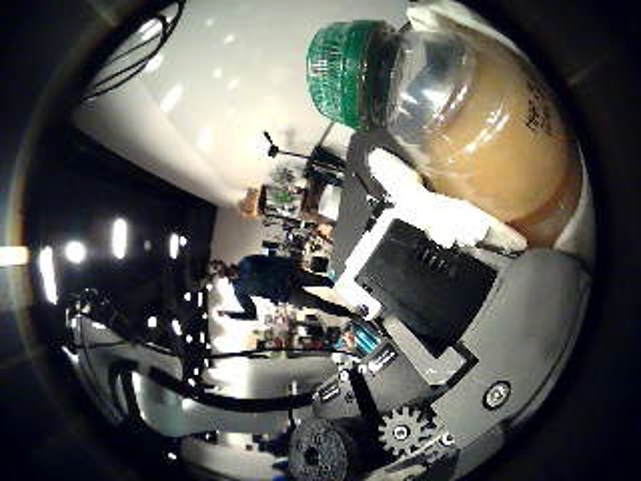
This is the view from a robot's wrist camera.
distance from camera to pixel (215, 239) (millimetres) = 5118
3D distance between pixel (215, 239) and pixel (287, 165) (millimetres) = 5086
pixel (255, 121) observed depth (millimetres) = 880
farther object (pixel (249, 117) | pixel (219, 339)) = pixel (219, 339)
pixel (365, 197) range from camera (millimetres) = 606
